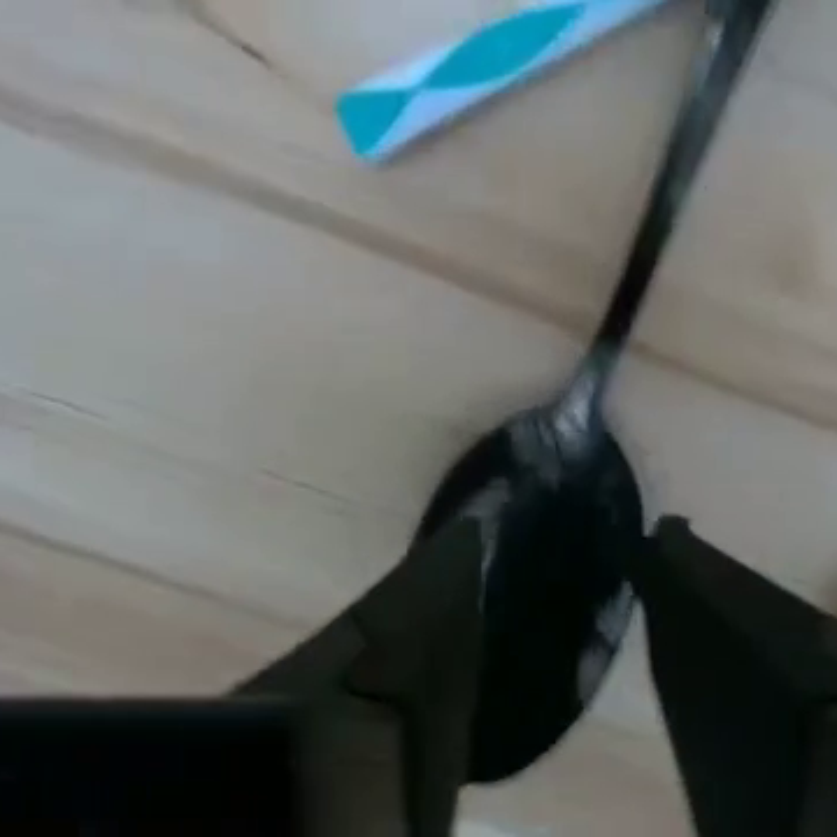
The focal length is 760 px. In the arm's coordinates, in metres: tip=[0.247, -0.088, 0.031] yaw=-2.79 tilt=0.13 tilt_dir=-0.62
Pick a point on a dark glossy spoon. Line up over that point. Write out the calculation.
Dark glossy spoon: pixel (556, 524)
Spot straight below the gripper: (553, 490)
Offset right in the image ≈ 0.001 m
Offset up in the image ≈ -0.007 m
Image right, in the arm's axes = (cos(yaw), sin(yaw)) = (cos(-2.79), sin(-2.79)) = (-0.939, -0.344)
Image up, in the arm's axes = (-sin(yaw), cos(yaw)) = (0.344, -0.939)
Move = offset right × image right + offset up × image up = 0.001 × (-0.939, -0.344) + (-0.007) × (0.344, -0.939) = (-0.003, 0.006) m
Goal = tip + move = (0.247, -0.088) + (-0.003, 0.006) = (0.244, -0.082) m
Length of the move = √((-0.003)² + 0.006²) = 0.007 m
Lined up before moving (within 0.02 m)? 0.007 < 0.02, so yes
